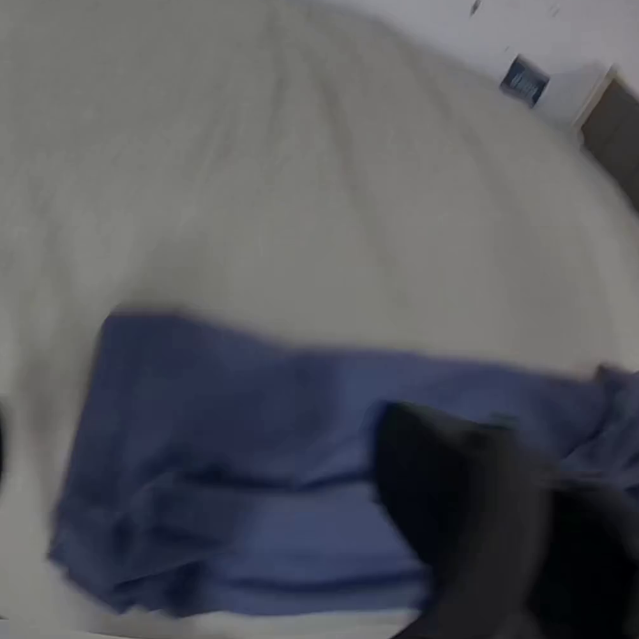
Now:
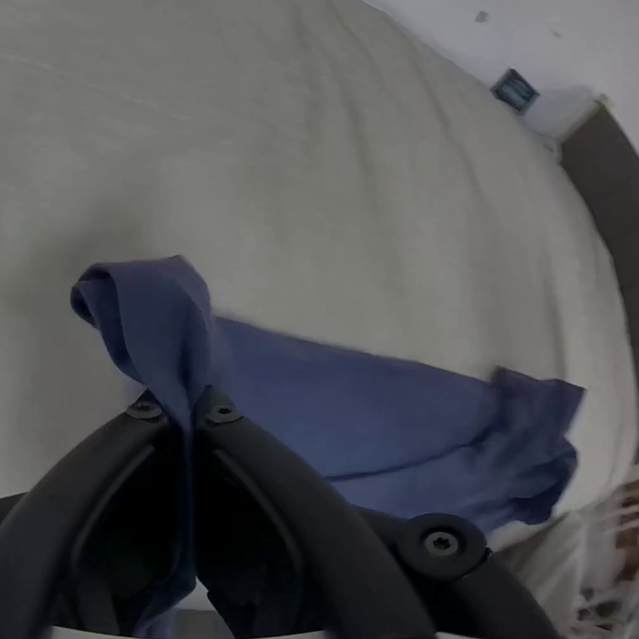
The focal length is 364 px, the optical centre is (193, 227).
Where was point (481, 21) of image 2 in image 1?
[476, 11]
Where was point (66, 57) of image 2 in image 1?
[29, 69]
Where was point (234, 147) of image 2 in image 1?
[189, 130]
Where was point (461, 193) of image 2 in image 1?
[469, 169]
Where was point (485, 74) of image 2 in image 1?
[493, 68]
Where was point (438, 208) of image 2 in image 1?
[441, 183]
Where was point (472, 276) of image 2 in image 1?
[492, 252]
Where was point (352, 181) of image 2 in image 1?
[329, 156]
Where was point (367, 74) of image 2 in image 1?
[351, 66]
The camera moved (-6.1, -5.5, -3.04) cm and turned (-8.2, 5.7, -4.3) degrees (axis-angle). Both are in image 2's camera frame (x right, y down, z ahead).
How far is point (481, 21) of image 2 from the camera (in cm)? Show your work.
In image 1: (476, 11)
Lens distortion: too large to triangulate
Estimated depth ≈ 76.7 cm
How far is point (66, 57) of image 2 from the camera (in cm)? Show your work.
In image 1: (29, 69)
Lens distortion: too large to triangulate
Estimated depth ≈ 31.0 cm
